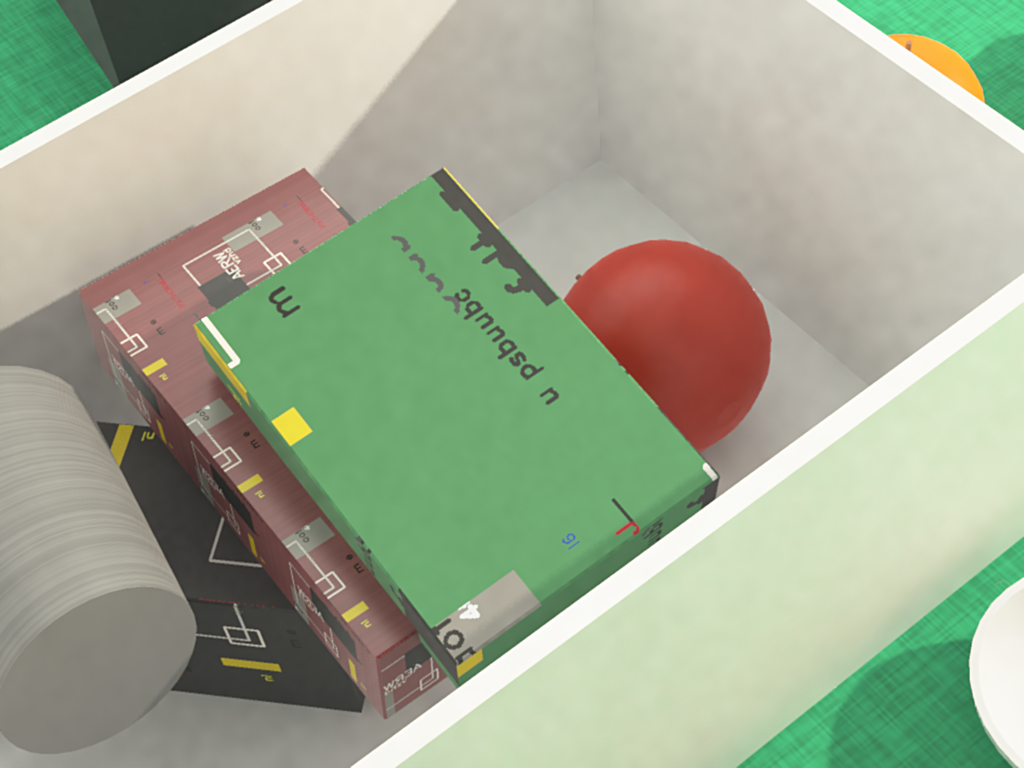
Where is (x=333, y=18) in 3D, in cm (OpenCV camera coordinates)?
(-6.3, -13.0, 61.2)

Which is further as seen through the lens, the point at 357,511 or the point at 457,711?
the point at 357,511

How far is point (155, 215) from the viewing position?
61.7 centimetres

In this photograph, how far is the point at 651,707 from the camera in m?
0.51

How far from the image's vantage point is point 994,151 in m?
0.54

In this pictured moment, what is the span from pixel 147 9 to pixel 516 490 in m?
0.38

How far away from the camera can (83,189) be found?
58.8cm

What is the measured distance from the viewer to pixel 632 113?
0.72 m

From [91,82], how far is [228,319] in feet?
1.12

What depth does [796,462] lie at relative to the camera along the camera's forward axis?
1.534 feet

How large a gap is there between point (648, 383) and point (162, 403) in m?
0.17

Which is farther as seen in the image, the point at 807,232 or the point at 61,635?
the point at 807,232

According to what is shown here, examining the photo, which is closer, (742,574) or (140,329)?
(742,574)

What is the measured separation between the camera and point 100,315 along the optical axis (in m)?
0.58

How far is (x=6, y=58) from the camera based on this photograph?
84.7 centimetres

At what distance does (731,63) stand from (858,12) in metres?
0.21

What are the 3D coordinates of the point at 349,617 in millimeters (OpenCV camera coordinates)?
(-48, 69, 511)

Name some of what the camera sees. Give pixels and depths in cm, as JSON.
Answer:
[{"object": "box", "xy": [455, 422], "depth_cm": 52.0}]
